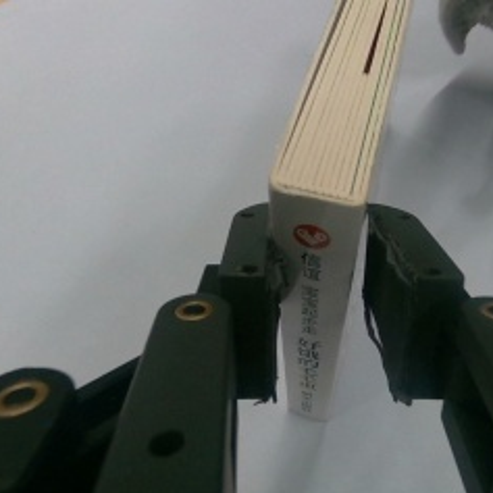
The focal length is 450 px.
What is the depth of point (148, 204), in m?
0.23
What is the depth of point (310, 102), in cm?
9.1
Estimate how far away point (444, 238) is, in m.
0.23
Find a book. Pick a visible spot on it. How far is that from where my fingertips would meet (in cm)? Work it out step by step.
Where the fingertips would meet: at (333, 258), depth ≈ 11.2 cm
Book: at (342, 125), depth ≈ 8.7 cm
Forward = object depth − fingertip depth = 8.7 − 11.2 = -2.5 cm
Right of the fingertips ≈ -0.1 cm
Down from the fingertips ≈ -2.6 cm
Distance = √(forward² + right² + down²) = √((-2.5)² + (-0.1)² + (-2.6)²) = 3.6 cm
